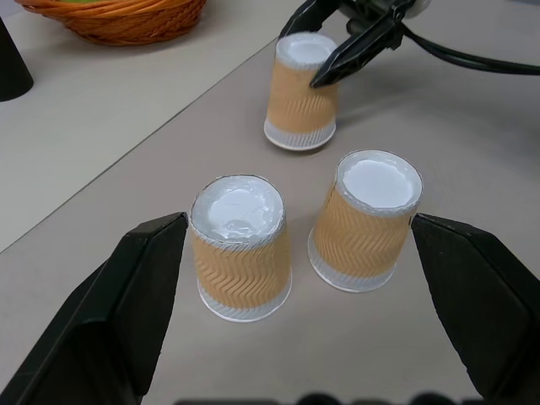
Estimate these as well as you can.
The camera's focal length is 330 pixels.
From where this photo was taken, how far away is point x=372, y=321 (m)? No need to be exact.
Close to 0.23 meters.

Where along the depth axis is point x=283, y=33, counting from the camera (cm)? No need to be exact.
Roughly 30 centimeters from the viewpoint.

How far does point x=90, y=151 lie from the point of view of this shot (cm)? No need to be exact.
Roughly 33 centimeters.

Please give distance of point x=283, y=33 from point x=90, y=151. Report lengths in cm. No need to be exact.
I get 22 centimeters.

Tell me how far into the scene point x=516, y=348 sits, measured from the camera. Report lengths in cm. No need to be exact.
It's roughly 6 centimeters from the lens.

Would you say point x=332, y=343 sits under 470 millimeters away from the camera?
Yep

